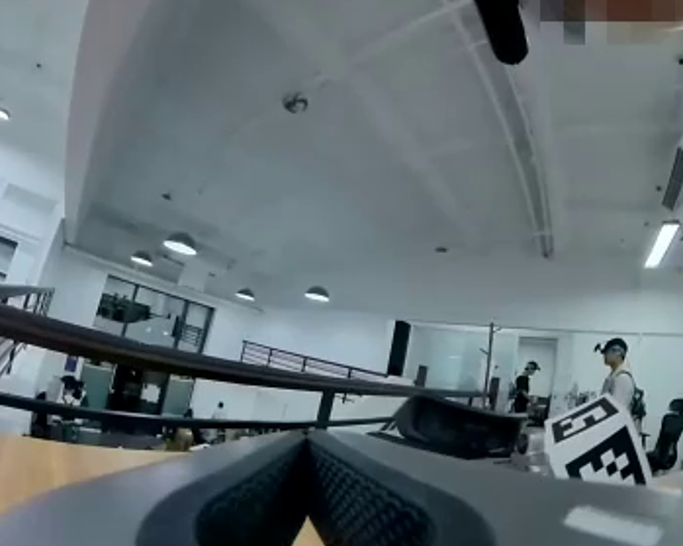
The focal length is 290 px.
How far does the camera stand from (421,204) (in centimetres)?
441.8

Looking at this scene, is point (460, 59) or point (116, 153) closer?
point (460, 59)

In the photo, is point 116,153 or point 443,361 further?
point 443,361

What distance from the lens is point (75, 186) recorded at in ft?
7.740

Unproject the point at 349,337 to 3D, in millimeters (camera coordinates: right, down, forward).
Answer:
(165, 1280, 5770)

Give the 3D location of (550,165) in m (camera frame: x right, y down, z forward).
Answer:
(2.379, -1.210, 2.936)

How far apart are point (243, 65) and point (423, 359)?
557.4 centimetres

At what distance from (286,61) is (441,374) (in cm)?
559.9

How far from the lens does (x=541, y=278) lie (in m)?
4.788

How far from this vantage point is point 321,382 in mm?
1295

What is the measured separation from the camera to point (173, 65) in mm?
2424

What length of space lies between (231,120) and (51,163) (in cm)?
324.3

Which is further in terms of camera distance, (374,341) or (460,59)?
(374,341)

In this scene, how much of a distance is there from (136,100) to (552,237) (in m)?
6.362

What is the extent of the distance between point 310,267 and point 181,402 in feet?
16.251

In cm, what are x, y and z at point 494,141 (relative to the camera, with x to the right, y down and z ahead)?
(168.7, -142.5, 295.9)

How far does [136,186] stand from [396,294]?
17.700ft

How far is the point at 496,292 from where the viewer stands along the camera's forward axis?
5.100 m

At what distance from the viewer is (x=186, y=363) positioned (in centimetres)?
83.9

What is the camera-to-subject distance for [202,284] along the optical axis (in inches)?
229.96

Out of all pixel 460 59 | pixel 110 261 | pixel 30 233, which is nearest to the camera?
pixel 460 59

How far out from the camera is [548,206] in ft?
12.001

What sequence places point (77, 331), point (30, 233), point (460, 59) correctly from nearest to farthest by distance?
point (77, 331)
point (460, 59)
point (30, 233)
